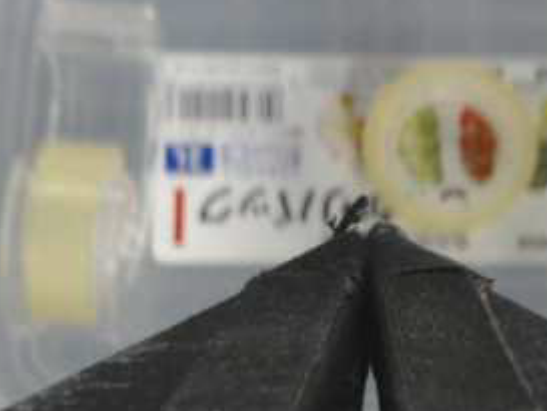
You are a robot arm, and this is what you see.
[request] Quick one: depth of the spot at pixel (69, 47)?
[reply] approx. 295 millimetres
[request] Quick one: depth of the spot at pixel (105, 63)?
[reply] approx. 295 millimetres
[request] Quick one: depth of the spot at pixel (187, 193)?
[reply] approx. 317 millimetres
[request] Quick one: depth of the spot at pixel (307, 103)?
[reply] approx. 319 millimetres
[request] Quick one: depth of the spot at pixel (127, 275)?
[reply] approx. 307 millimetres
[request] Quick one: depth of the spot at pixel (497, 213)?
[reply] approx. 310 millimetres
